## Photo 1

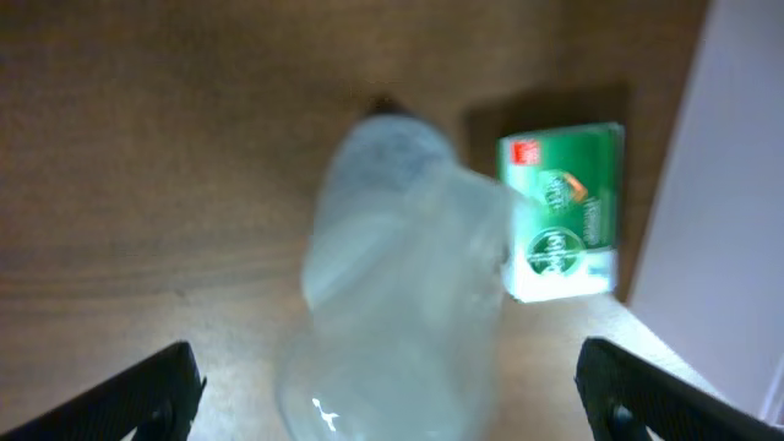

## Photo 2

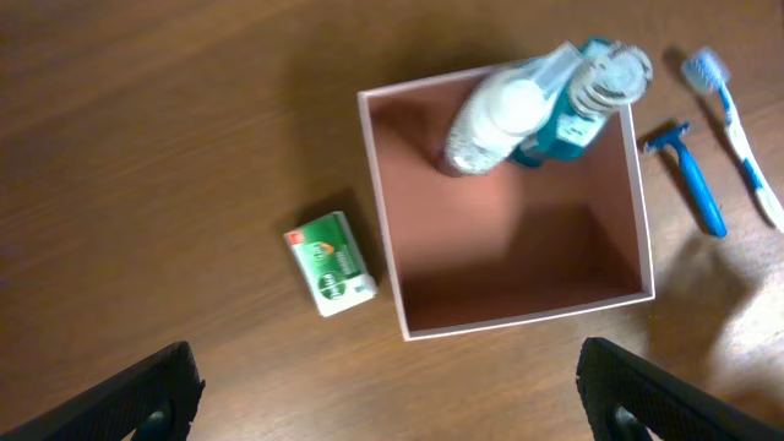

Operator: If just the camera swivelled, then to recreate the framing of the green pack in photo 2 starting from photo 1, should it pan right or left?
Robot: Right.
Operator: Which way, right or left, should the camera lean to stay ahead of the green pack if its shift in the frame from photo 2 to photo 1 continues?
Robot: Right.
